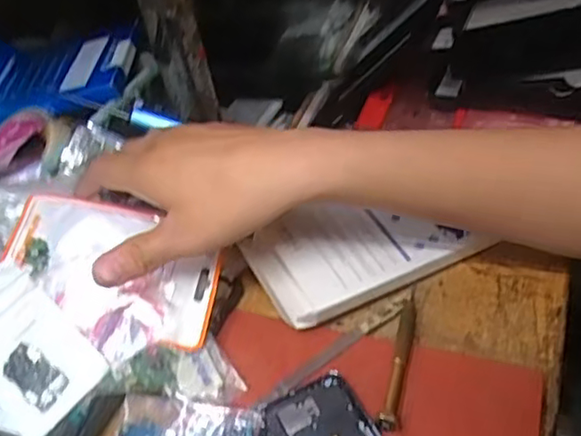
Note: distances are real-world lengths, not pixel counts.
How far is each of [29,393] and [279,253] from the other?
0.17 meters

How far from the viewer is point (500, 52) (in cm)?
57.0

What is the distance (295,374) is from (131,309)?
4.24 inches

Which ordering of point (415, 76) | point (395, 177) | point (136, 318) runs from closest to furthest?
point (395, 177) < point (136, 318) < point (415, 76)

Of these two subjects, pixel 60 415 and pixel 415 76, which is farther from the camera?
pixel 415 76

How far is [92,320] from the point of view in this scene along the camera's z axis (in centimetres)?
38.6

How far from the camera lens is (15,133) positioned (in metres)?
0.53

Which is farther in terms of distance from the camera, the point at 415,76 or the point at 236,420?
the point at 415,76

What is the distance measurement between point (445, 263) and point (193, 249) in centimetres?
17.5

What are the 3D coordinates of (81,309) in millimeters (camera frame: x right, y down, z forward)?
(-127, 55, 388)

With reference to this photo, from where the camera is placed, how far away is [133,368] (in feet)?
1.24

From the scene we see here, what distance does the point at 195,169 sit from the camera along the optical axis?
35.3cm

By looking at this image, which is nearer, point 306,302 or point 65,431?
point 65,431

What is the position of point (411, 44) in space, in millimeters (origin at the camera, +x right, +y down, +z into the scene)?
(132, -190, 692)

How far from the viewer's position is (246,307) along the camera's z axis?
17.41 inches

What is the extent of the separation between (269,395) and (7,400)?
15.0 centimetres

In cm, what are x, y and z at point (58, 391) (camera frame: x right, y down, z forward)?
(-13.3, 9.9, 36.6)

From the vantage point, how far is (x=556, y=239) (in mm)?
375

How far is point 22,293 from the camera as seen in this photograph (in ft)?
1.27

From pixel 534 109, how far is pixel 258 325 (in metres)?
0.33

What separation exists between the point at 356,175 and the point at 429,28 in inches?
15.29

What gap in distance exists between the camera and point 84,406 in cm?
36.6

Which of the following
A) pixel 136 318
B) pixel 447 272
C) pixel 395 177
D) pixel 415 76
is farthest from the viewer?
pixel 415 76
